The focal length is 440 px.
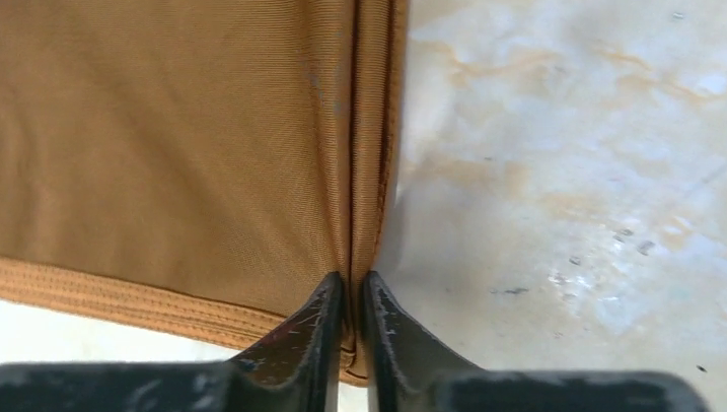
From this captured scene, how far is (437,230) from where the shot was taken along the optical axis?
0.14 metres

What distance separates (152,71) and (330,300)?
109mm

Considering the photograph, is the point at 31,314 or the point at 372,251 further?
the point at 31,314

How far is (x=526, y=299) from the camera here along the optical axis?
0.14 m

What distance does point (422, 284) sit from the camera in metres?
0.14

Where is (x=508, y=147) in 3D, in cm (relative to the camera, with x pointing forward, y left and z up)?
(13.0, -4.3, 1.7)

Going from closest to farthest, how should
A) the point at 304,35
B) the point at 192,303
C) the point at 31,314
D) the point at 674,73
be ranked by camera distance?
the point at 674,73 < the point at 304,35 < the point at 192,303 < the point at 31,314

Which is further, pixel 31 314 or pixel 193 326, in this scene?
pixel 31 314

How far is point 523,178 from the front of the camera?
0.13 metres

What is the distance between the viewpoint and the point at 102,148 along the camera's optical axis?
171 mm

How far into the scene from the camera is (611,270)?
12.8 cm

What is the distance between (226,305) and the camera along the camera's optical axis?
16.8 centimetres

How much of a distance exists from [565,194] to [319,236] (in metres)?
0.08

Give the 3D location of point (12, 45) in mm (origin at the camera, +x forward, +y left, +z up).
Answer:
(172, 137, 63)

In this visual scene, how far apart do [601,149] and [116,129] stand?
16.8cm

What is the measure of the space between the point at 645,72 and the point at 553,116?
0.082 feet

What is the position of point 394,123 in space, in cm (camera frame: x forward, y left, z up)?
(13.7, -1.0, 2.5)

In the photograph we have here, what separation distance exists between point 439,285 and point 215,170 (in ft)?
0.29

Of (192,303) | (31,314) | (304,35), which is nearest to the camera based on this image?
(304,35)

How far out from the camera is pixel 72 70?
0.17m

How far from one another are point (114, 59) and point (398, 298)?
0.441ft

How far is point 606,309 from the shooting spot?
0.13 metres

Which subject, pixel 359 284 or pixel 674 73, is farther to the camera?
pixel 359 284
